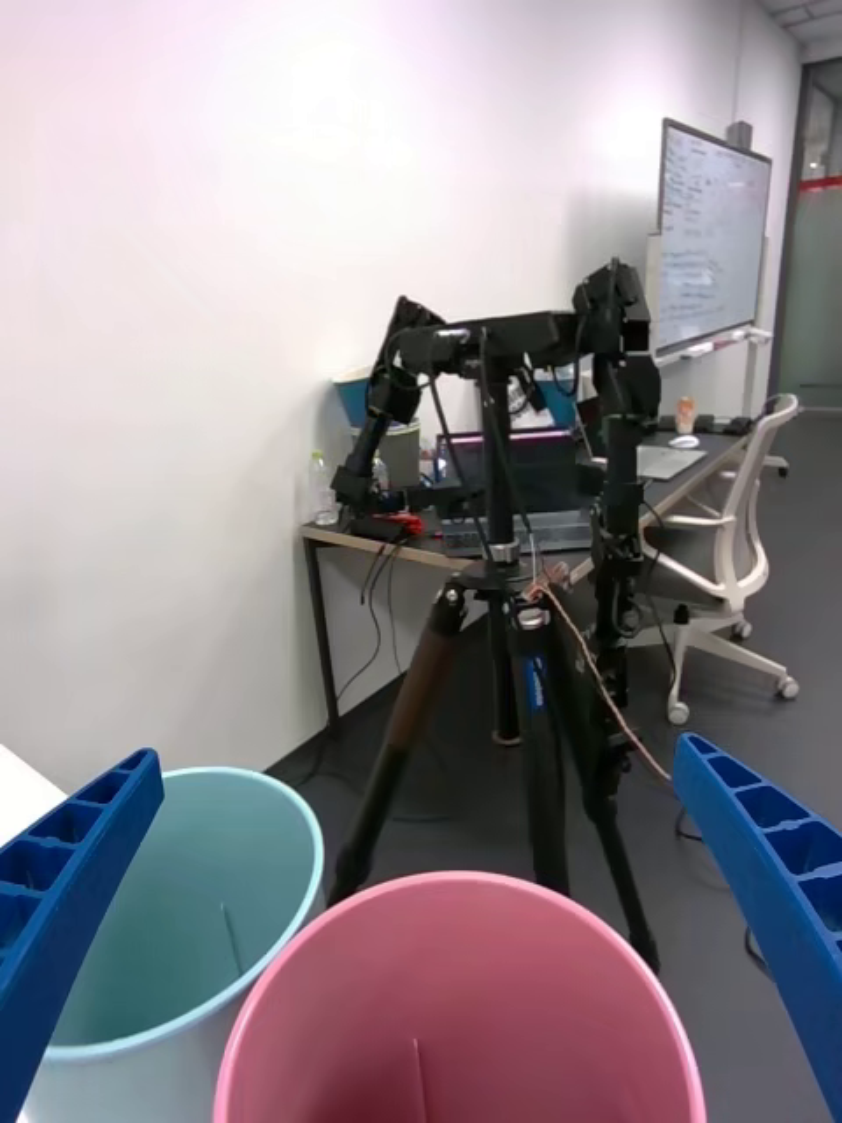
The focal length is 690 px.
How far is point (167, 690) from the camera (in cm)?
170.9
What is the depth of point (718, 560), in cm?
199.9
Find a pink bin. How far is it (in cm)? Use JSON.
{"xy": [428, 995], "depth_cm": 32.7}
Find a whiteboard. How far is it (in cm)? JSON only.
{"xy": [711, 213], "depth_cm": 325.7}
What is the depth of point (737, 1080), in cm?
116.6
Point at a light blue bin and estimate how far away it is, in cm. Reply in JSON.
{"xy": [220, 879], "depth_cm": 42.3}
